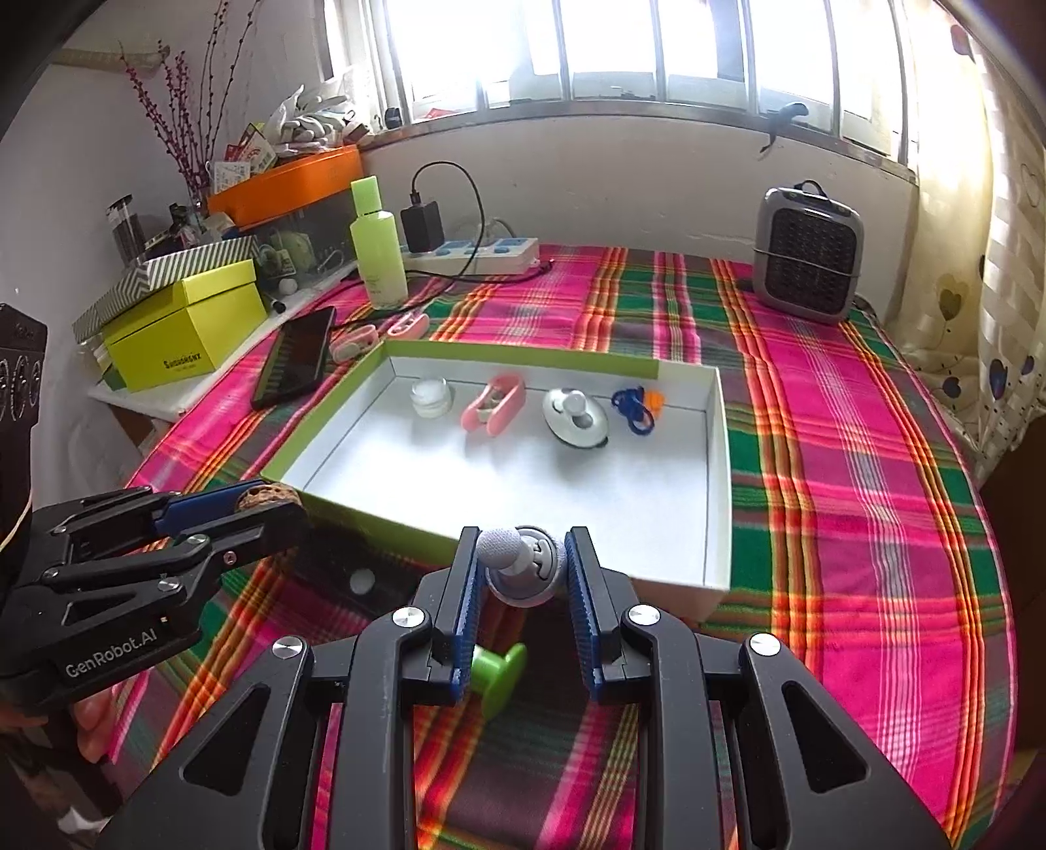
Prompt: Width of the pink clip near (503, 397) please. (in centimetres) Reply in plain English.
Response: roughly 3 cm

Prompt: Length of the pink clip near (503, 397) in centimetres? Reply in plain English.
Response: 4 cm.

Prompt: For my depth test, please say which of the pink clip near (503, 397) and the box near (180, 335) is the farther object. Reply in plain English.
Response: That would be the box.

